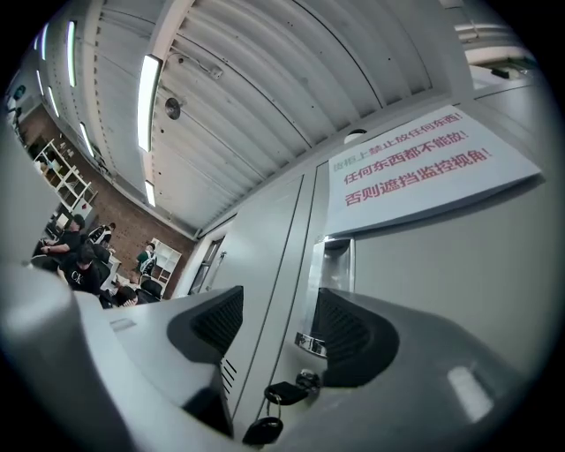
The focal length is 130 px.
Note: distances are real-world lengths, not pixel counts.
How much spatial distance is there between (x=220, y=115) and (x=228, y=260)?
1498 mm

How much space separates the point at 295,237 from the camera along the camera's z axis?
16.3 centimetres

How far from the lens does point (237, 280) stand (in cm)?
20.5

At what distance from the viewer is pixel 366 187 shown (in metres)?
0.12

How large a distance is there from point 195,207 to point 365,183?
11.312ft

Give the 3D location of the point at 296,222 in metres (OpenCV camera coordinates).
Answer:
(0.023, -0.002, 0.180)

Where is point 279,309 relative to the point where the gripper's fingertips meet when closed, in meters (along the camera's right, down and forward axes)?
(0.007, 0.032, 0.013)

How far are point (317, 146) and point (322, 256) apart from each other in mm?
1291

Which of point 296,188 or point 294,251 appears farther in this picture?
point 296,188

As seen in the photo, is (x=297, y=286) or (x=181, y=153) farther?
(x=181, y=153)

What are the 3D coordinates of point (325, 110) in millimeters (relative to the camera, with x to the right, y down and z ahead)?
(375, -918, 863)

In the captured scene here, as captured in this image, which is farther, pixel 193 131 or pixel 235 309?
pixel 193 131

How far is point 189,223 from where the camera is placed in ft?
12.96

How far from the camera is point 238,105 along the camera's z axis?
96.4cm

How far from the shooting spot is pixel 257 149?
134.2 centimetres

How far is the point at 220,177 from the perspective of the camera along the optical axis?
1.85 metres

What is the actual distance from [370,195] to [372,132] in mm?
140

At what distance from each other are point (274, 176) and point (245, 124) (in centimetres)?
63.1

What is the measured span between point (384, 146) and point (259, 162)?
5.053 feet

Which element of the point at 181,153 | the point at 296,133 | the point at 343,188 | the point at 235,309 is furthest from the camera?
the point at 181,153

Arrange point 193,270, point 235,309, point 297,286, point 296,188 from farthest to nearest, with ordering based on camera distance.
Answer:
point 193,270
point 296,188
point 297,286
point 235,309

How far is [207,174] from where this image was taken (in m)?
1.85

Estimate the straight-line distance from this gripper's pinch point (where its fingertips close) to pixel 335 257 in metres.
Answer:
0.06

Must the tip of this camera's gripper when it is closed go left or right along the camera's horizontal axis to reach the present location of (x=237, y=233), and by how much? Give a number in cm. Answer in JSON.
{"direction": "left", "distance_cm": 9.9}

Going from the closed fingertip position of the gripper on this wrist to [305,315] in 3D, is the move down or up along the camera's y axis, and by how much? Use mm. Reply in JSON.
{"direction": "down", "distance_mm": 23}

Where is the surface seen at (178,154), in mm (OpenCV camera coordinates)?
(-1523, -1048, 1620)

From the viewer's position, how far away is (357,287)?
0.274 feet
